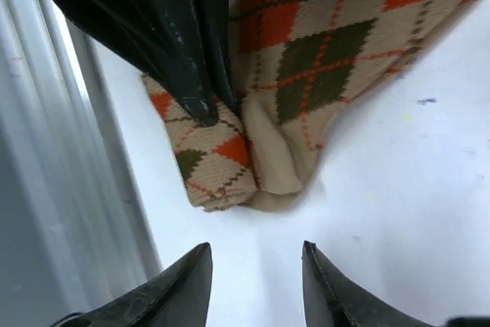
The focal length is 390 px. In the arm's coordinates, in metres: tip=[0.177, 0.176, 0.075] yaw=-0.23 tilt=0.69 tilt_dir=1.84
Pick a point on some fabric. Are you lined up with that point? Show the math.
Fabric: pixel (318, 37)
Spot straight below the gripper: (306, 207)
Gap right in the picture ≈ 0.009 m
Gap up in the picture ≈ 0.082 m
Picture right, in the arm's axes = (cos(yaw), sin(yaw)) = (cos(-0.23), sin(-0.23)) = (0.974, -0.228)
Picture up, in the arm's axes = (-sin(yaw), cos(yaw)) = (0.228, 0.974)
Move = gap right * picture right + gap up * picture up = 0.009 * (0.974, -0.228) + 0.082 * (0.228, 0.974) = (0.027, 0.078) m
New position = tip + move = (0.177, 0.176) + (0.027, 0.078) = (0.204, 0.254) m
Distance to move = sqrt(0.027^2 + 0.078^2) = 0.083 m
Lined up (within 0.02 m)? 0.083 >= 0.02, so no
